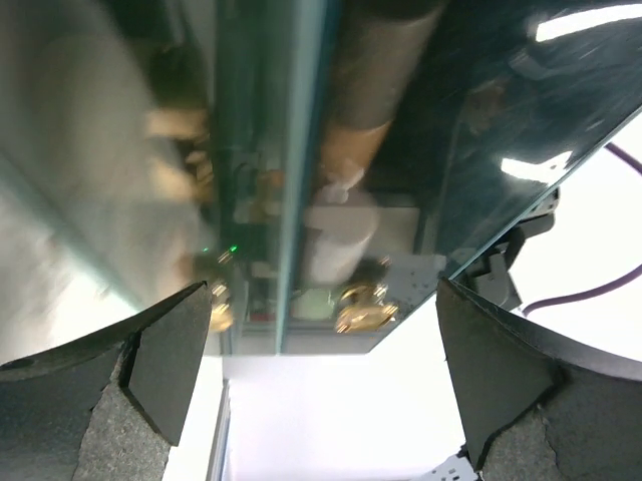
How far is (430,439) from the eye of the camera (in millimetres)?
795

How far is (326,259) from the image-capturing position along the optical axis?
0.563ft

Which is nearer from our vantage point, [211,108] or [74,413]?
[74,413]

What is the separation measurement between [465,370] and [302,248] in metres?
0.08

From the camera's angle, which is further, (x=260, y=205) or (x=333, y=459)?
(x=333, y=459)

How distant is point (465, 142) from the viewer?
0.11 metres

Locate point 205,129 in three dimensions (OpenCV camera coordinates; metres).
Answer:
(-0.033, -0.030, 0.106)

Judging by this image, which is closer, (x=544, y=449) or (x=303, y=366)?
(x=544, y=449)

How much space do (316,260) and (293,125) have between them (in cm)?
7.8

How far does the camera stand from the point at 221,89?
0.313 ft

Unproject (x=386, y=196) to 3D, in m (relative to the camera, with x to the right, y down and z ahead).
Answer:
(0.020, -0.015, 0.132)

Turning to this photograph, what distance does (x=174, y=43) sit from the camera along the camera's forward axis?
0.278 feet

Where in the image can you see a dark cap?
(395, 8)

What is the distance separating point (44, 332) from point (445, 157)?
141mm

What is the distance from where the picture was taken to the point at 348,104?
0.10 m

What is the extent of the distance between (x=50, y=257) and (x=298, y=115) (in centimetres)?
9.8

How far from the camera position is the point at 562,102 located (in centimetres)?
9.9

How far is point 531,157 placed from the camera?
4.60 inches
